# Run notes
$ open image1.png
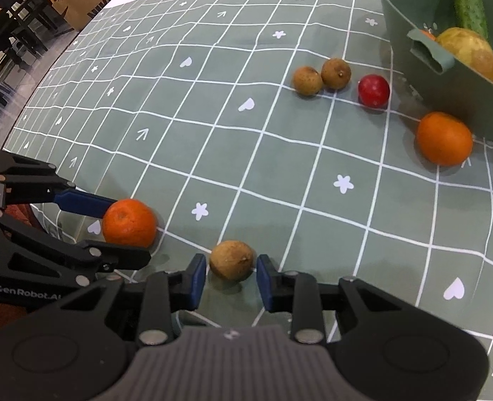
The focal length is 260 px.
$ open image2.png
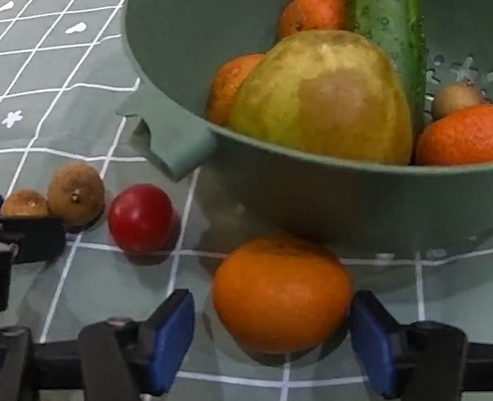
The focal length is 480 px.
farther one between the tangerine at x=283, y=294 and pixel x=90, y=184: pixel x=90, y=184
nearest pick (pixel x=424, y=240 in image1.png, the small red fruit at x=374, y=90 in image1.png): pixel x=424, y=240 in image1.png
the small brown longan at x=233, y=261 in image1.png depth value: 16.1 cm
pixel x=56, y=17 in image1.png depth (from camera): 174.6 cm
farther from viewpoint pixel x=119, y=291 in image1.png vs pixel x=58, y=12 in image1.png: pixel x=58, y=12 in image1.png
